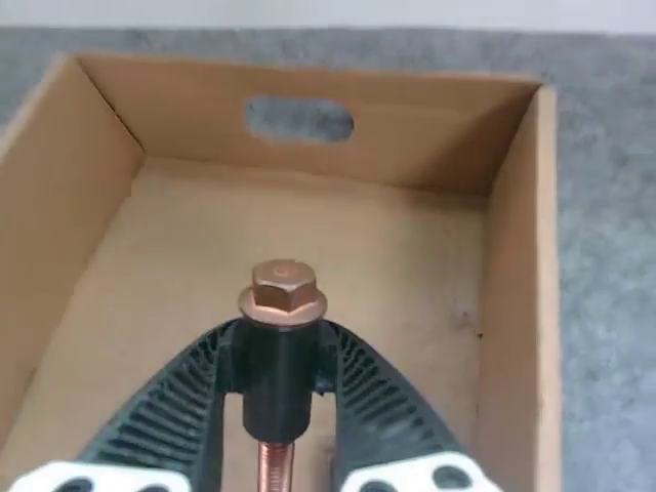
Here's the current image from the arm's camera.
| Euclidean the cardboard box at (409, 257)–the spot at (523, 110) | 0.08 m |
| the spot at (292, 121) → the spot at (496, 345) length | 0.17 m |
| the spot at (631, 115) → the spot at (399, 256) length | 0.14 m |
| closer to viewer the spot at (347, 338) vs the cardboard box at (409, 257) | The spot at (347, 338) |
